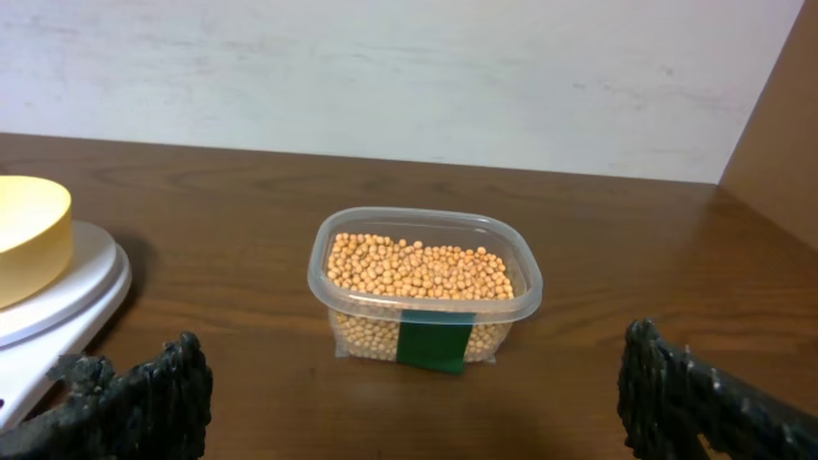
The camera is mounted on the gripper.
Q1. Should the end effector go left or right so it's aligned with the yellow scoop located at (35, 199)?
A1. Left.

Q2. Should the end effector go left or right so it's aligned with the white scale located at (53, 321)?
A2. Left.

Q3. Should the end effector go left or right so it's aligned with the green label?
A3. Right.

Q4. How much approach distance remains between the fingertips and the green label? Report lengths in cm.
A4. 14.9cm.

Q5. How much further along its pointing direction must the tool tip go to reach the level of the white scale? Report lengths in cm.
A5. 14.3cm.

Q6. tcp to the yellow scoop along the approach axis, how far
Report lengths in cm.
A6. 21.2cm.

